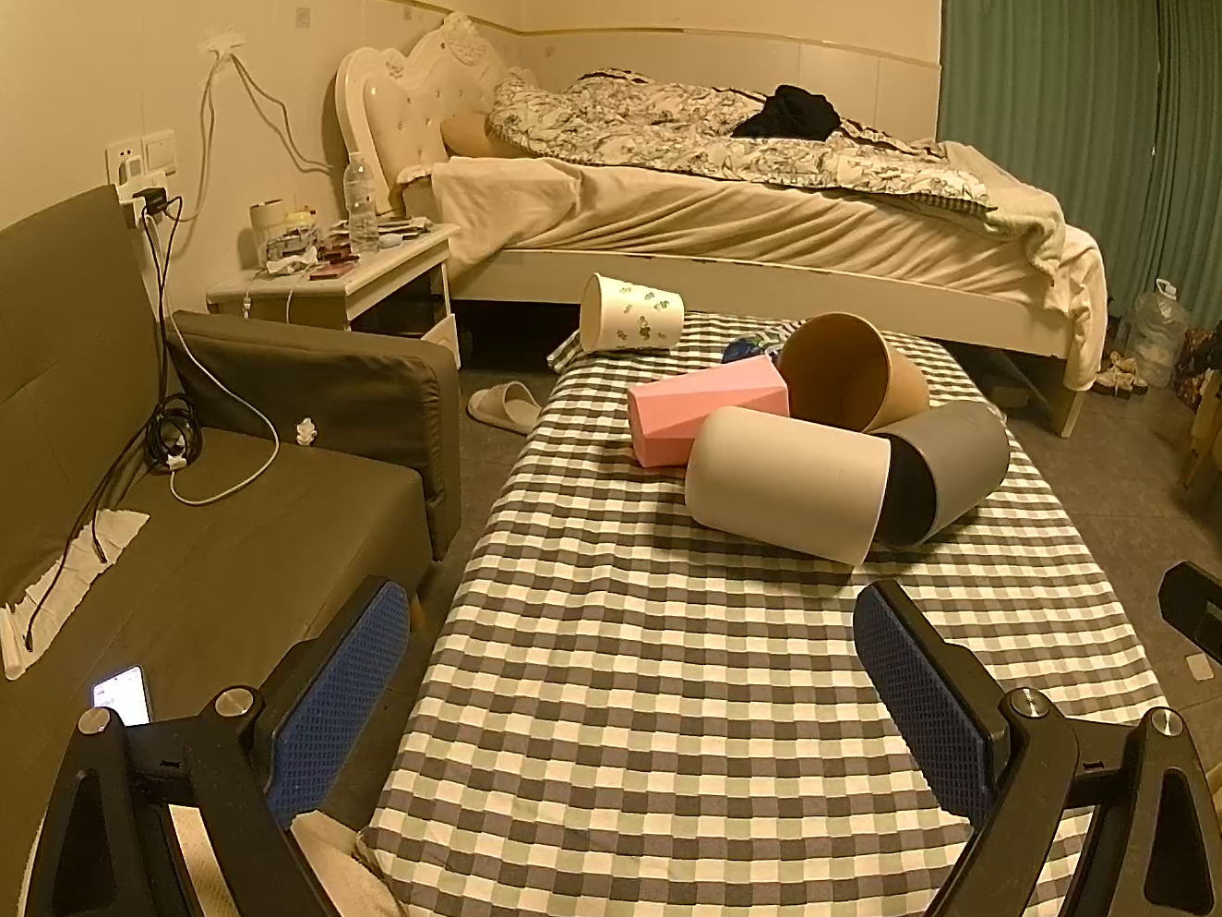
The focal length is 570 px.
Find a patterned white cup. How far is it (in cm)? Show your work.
Pixel: (629, 314)
Edge pixels: (623, 350), (640, 285)
Size in pixels = √((640 − 623)² + (350 − 285)²) = 67 px
Real size ≈ 5.9 cm
Depth = focal length × real size / size in pixels = 570 × 5.9 / 67 = 50.2 cm
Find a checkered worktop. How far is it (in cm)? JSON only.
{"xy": [744, 680], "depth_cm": 23.4}
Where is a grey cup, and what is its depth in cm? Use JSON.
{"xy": [949, 468], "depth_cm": 27.4}
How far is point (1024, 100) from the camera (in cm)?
210.8
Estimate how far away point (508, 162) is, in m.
1.363
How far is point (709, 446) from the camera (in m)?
0.293
